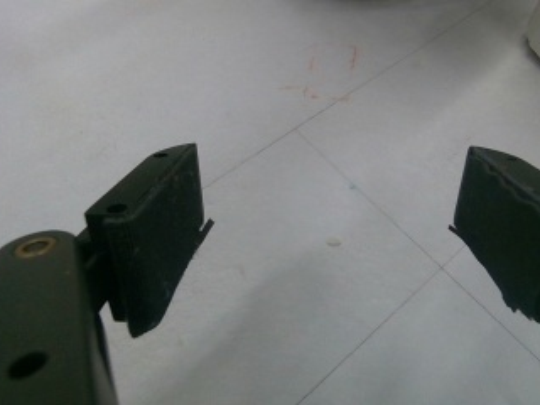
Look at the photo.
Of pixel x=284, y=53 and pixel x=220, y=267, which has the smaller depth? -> Pixel x=220, y=267, it seems.
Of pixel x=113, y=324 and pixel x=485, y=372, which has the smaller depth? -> Pixel x=485, y=372, it seems.
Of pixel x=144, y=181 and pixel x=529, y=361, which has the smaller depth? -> Pixel x=144, y=181, it seems.
